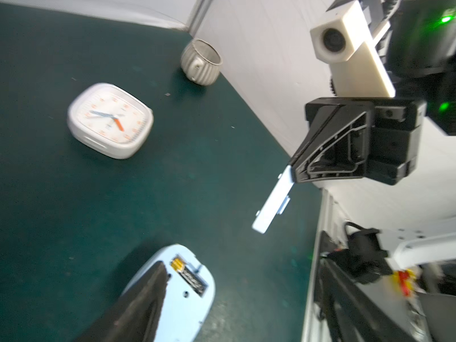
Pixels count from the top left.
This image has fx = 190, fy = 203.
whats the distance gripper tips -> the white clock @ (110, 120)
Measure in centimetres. roughly 27.7 centimetres
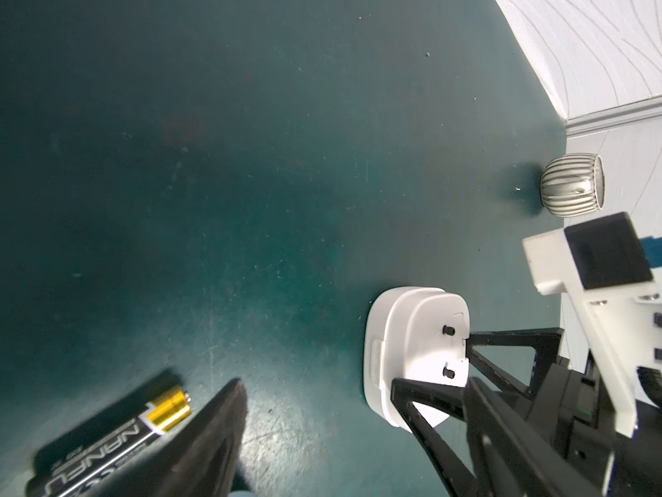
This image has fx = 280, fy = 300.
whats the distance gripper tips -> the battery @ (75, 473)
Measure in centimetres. roughly 10.2 centimetres
